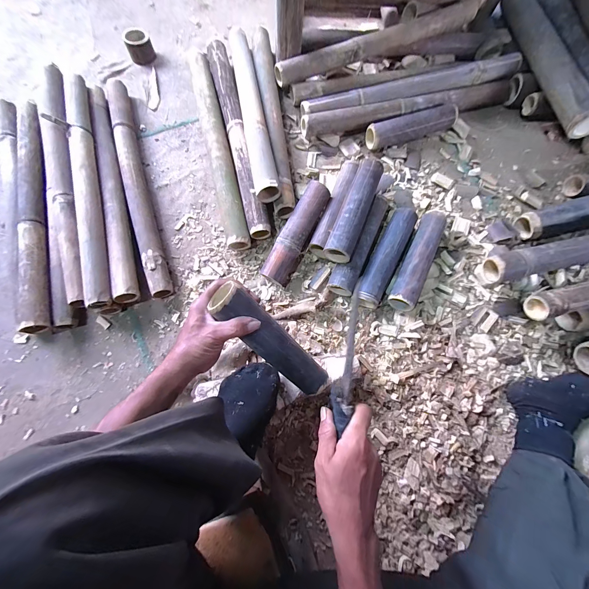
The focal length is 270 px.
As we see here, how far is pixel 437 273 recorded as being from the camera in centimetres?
64.8

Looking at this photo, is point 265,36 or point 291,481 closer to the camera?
point 291,481

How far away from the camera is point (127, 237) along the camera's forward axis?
0.610 meters

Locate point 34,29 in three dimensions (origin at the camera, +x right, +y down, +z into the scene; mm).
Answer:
(-838, -856, 857)

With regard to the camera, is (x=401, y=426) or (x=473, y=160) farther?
(x=473, y=160)

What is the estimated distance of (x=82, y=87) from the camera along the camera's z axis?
719mm

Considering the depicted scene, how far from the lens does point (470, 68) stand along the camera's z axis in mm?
757

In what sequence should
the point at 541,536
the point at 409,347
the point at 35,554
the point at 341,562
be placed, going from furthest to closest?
the point at 409,347 → the point at 541,536 → the point at 341,562 → the point at 35,554

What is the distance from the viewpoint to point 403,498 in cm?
52.2

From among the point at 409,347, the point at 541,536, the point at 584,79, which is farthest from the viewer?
the point at 584,79

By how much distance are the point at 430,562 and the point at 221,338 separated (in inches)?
22.80

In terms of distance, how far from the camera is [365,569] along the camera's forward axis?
28.1 centimetres

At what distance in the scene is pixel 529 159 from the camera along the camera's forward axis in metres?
0.784

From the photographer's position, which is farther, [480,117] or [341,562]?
[480,117]

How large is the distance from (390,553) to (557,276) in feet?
2.439

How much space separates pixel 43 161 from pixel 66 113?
133 millimetres

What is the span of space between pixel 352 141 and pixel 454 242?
1.324ft

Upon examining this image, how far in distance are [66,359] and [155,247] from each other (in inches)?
12.10

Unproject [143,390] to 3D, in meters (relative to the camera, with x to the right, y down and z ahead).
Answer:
(-0.195, 0.124, 0.343)

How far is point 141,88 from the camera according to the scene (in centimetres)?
79.9

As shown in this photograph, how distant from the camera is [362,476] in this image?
1.037 ft

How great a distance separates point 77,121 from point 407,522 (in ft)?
3.838

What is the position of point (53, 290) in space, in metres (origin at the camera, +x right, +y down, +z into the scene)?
(-0.512, -0.009, 0.564)
